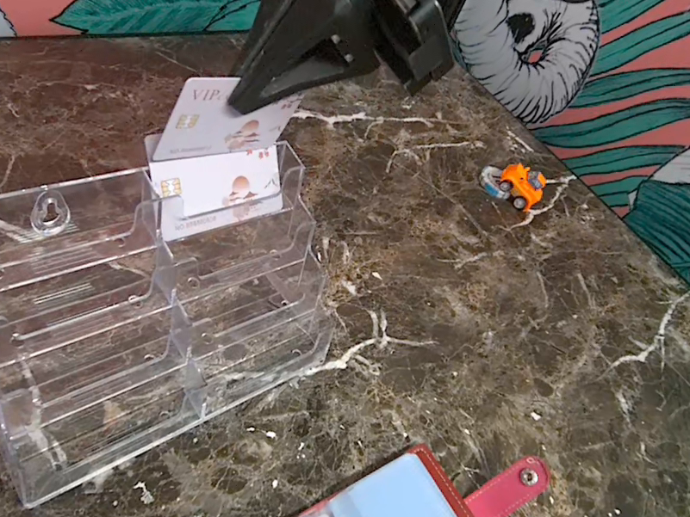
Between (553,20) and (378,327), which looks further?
(553,20)

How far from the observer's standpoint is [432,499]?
0.35 m

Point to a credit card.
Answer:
(204, 122)

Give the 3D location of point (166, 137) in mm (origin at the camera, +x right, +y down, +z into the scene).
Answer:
(-92, -58, 299)

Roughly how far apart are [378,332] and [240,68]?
0.22 metres

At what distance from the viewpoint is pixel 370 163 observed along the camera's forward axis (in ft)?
1.89

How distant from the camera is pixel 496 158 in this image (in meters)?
0.67

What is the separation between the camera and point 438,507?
34.7 centimetres

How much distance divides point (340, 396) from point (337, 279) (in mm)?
101

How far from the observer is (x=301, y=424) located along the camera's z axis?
36.3 cm

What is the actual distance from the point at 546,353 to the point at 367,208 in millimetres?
194

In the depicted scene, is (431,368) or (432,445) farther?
(431,368)

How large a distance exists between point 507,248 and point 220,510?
369 millimetres

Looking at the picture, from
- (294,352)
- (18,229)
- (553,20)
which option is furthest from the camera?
(553,20)

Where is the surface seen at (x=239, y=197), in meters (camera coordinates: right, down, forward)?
(-0.065, -0.034, 0.354)

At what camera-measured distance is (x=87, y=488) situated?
0.957 feet

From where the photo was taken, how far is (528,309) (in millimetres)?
518

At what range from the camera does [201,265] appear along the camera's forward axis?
13.33 inches
